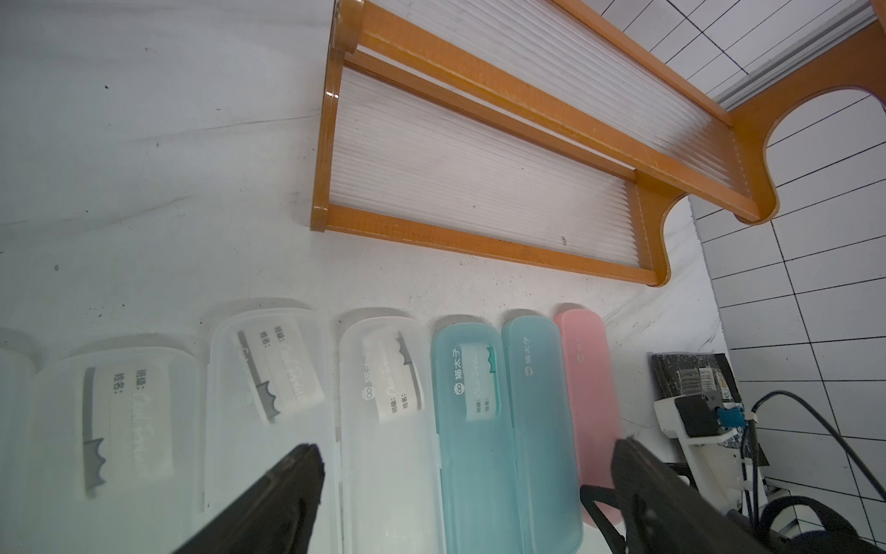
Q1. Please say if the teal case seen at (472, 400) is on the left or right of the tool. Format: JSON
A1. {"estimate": "right"}

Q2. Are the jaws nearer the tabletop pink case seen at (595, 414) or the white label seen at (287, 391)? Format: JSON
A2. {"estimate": "white label"}

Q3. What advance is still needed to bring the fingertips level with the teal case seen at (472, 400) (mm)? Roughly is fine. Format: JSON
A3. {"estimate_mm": 151}

